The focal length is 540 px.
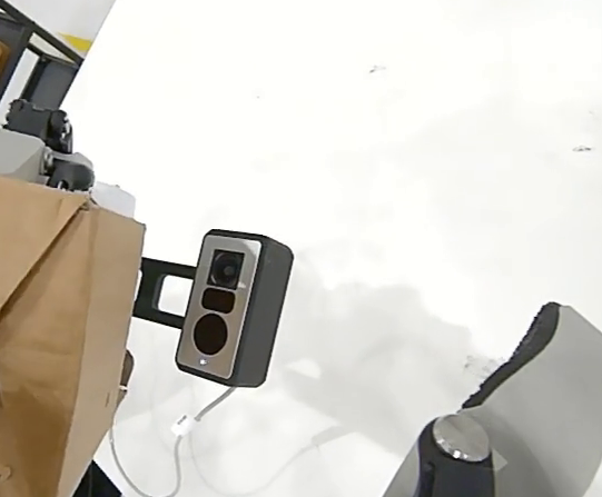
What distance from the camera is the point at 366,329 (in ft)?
1.461

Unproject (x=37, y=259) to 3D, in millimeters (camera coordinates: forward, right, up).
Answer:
(125, -67, -3)

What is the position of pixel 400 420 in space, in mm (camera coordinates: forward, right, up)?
(418, 70, -131)

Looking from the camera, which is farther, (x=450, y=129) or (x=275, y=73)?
(x=275, y=73)

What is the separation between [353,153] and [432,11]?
140 mm

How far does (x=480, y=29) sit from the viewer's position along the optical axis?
0.470m

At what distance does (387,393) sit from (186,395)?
0.192 metres

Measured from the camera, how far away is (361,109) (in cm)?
49.8

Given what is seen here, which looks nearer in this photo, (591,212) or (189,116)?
(591,212)

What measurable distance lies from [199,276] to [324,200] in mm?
264

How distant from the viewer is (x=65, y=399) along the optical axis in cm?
13.3

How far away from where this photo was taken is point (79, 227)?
0.128 meters

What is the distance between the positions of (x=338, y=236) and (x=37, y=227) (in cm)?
36.3

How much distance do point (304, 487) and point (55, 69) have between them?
159.2cm

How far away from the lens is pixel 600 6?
43.4 cm

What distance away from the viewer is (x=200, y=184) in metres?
0.552

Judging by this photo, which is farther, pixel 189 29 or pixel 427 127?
pixel 189 29

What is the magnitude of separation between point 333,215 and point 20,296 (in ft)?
1.215

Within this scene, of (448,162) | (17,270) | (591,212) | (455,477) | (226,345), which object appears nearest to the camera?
(455,477)

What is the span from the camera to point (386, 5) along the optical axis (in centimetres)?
51.4

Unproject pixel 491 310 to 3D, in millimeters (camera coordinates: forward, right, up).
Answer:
(412, 133, -45)

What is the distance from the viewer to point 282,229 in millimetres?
500

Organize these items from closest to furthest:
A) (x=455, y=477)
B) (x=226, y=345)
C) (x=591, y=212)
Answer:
(x=455, y=477)
(x=226, y=345)
(x=591, y=212)
